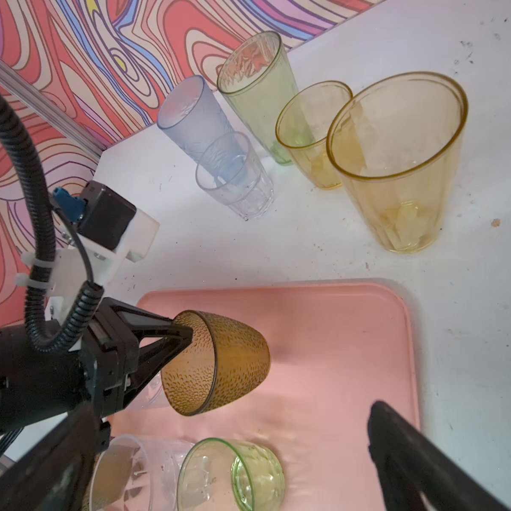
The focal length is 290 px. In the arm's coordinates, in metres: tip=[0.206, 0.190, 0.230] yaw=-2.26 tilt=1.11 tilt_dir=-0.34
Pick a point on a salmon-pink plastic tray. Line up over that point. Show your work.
Salmon-pink plastic tray: at (335, 331)
Going straight down, the gripper lands at: (362, 427)
Error right in the image ~ -0.006 m
Error up in the image ~ 0.079 m
Image right, in the arm's axes = (cos(yaw), sin(yaw)) = (cos(-2.26), sin(-2.26)) = (-0.636, -0.772)
Image up, in the arm's axes = (-sin(yaw), cos(yaw)) = (0.772, -0.636)
Move = error right * image right + error up * image up = -0.006 * (-0.636, -0.772) + 0.079 * (0.772, -0.636) = (0.065, -0.046) m
New position = tip + move = (0.206, 0.190) + (0.065, -0.046) = (0.271, 0.144) m
Distance to move = sqrt(0.065**2 + (-0.046)**2) = 0.080 m
Lined up before the move (within 0.02 m)? 0.080 >= 0.02, so no
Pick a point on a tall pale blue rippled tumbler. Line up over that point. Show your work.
Tall pale blue rippled tumbler: at (193, 121)
Going straight down, the gripper lands at: (362, 427)
Error right in the image ~ -0.100 m
Error up in the image ~ 0.312 m
Image right, in the arm's axes = (cos(yaw), sin(yaw)) = (cos(-2.26), sin(-2.26)) = (-0.636, -0.772)
Image up, in the arm's axes = (-sin(yaw), cos(yaw)) = (0.772, -0.636)
Move = error right * image right + error up * image up = -0.100 * (-0.636, -0.772) + 0.312 * (0.772, -0.636) = (0.304, -0.121) m
New position = tip + move = (0.206, 0.190) + (0.304, -0.121) = (0.510, 0.069) m
Distance to move = sqrt(0.304**2 + (-0.121)**2) = 0.327 m
Lined up before the move (within 0.02 m)? 0.327 >= 0.02, so no
